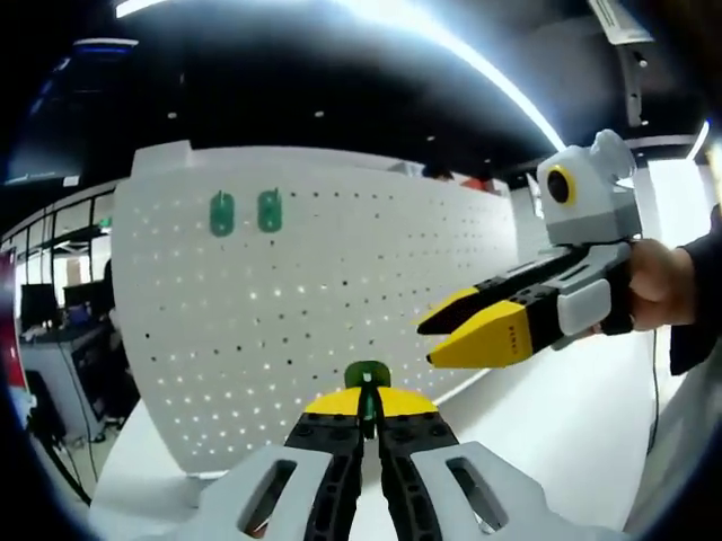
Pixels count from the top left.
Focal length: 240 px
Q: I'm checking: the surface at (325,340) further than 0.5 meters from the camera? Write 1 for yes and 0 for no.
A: 0
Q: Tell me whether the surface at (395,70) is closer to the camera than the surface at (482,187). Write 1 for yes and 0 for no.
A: 1
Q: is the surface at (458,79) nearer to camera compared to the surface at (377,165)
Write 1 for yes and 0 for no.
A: 1
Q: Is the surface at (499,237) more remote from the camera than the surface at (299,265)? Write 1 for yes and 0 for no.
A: 1
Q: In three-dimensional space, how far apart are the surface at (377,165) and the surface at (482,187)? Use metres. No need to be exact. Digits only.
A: 2.6
